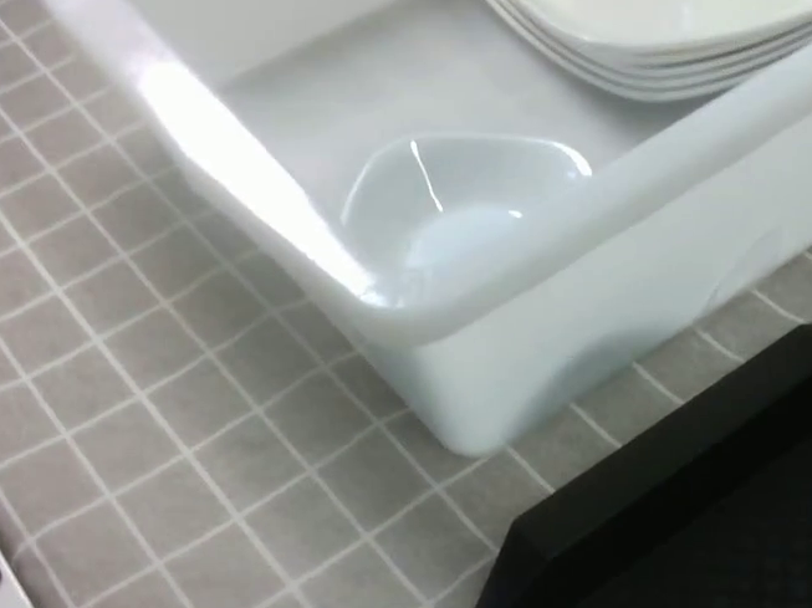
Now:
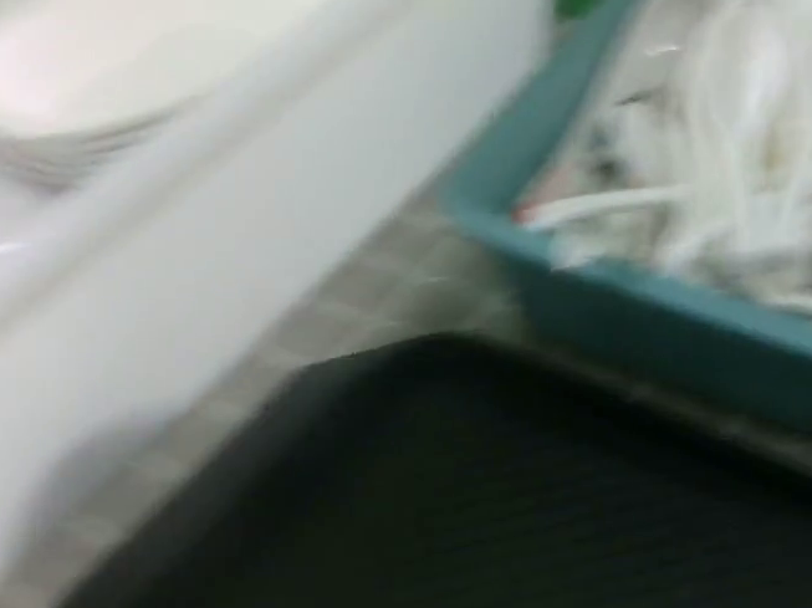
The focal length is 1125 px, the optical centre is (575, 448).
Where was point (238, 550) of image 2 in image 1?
[710, 481]
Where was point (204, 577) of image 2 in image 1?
[678, 498]
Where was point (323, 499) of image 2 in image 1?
[794, 455]
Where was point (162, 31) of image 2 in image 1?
out of view
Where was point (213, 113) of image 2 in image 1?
out of view
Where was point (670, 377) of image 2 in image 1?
out of view
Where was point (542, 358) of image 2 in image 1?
out of view
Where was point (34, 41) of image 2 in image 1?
out of view
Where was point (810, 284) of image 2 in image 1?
out of view
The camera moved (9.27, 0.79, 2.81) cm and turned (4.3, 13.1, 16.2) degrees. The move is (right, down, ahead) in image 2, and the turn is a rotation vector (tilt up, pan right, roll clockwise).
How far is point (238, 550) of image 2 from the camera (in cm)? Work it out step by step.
In image 1: (710, 481)
Lens distortion: small
With the camera's turn undone = (710, 481) rotated by (-4.3, -13.1, -16.2) degrees = (471, 562)
Disparity in x = 471 - 238 = 233 px
Pixels from centre = 471 - 575 = -104 px
Depth = (focal length * move right - pixels from centre * move ahead) / disparity = (1125 * 9.27 - (-104) * 2.81) / 233 = (10428.75 - (-292.24)) / 233 = 10720.99 / 233 = 46.0 cm
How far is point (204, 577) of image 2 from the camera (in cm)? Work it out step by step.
In image 1: (678, 498)
Lens distortion: small
With the camera's turn undone = (678, 498) rotated by (-4.3, -13.1, -16.2) degrees = (445, 588)
Disparity in x = 445 - 204 = 241 px
Pixels from centre = 445 - 575 = -130 px
Depth = (focal length * move right - pixels from centre * move ahead) / disparity = (1125 * 9.27 - (-130) * 2.81) / 241 = (10428.75 - (-365.3)) / 241 = 10794.05 / 241 = 44.8 cm
